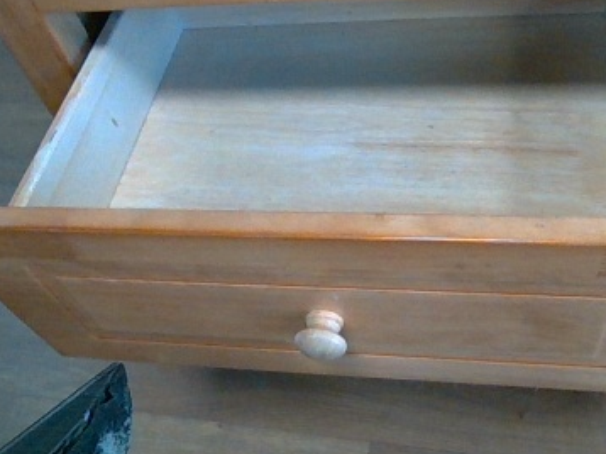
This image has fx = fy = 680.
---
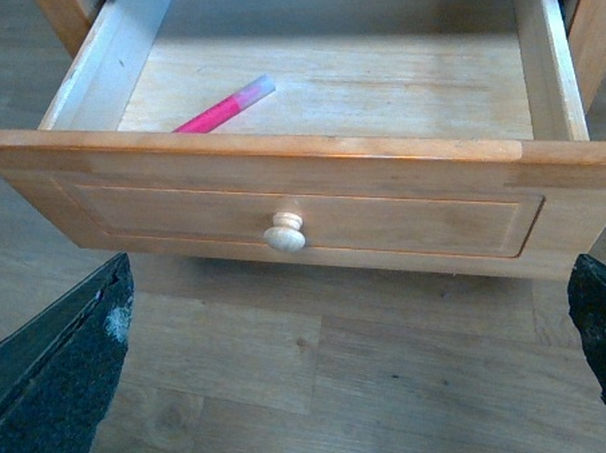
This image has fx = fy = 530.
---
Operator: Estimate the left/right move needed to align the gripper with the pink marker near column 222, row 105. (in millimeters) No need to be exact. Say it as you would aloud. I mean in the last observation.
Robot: seventy millimetres left
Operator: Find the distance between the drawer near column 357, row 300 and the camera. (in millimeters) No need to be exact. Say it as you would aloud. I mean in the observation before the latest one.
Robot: three hundred eighteen millimetres
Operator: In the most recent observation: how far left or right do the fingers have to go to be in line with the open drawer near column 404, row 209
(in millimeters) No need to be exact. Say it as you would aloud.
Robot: fifty-three millimetres right
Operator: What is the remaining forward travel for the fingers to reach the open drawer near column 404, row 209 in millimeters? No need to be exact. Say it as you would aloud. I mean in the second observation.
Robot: one hundred seventy-three millimetres
